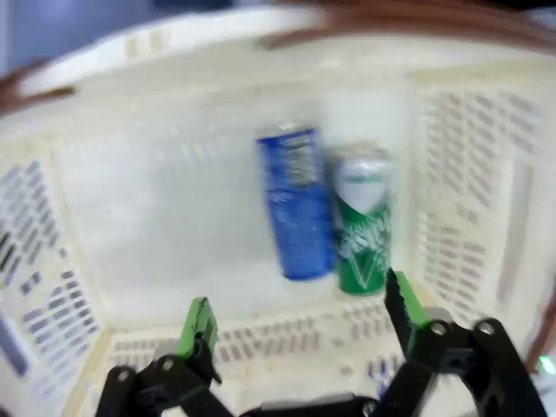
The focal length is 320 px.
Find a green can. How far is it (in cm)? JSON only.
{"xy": [363, 230], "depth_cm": 25.8}
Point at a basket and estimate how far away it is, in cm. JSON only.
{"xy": [131, 201], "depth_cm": 28.1}
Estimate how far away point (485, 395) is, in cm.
6.6
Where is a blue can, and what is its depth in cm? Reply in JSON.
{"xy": [295, 208], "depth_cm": 24.9}
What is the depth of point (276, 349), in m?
0.283
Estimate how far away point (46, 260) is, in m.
0.236
